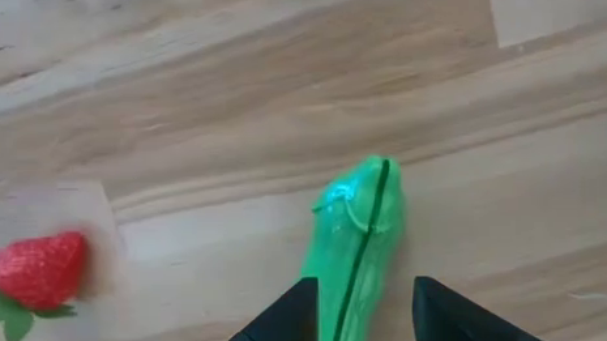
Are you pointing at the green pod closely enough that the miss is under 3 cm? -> Yes.
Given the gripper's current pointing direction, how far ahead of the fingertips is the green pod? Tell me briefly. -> 3.9 cm ahead.
